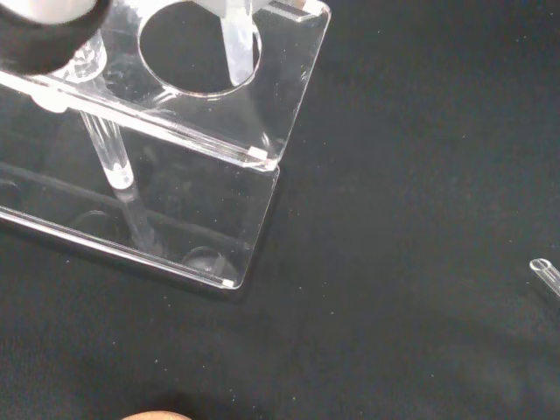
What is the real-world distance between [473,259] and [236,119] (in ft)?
0.82

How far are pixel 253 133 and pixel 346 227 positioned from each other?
0.637 feet

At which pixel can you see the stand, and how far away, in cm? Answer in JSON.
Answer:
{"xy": [176, 105], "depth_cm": 19.6}

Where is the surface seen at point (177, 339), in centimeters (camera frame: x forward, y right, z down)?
(33.7, -6.6, 8.1)

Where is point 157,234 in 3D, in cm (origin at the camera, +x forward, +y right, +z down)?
(35.8, -8.3, 1.6)

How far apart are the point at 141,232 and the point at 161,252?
0.064 ft

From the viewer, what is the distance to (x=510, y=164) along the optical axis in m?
0.41

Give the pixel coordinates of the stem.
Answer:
(237,43)

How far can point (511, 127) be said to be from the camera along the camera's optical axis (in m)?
0.43

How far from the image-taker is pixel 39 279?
0.34 m

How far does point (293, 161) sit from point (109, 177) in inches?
5.06

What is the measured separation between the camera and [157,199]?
36.6cm

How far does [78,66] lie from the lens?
19.8 centimetres

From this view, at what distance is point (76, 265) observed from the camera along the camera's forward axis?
0.34 m

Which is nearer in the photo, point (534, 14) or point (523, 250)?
point (523, 250)

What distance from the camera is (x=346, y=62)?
42.9cm

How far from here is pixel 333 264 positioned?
0.37 meters

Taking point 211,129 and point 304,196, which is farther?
point 304,196

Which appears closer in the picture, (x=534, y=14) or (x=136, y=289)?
(x=136, y=289)
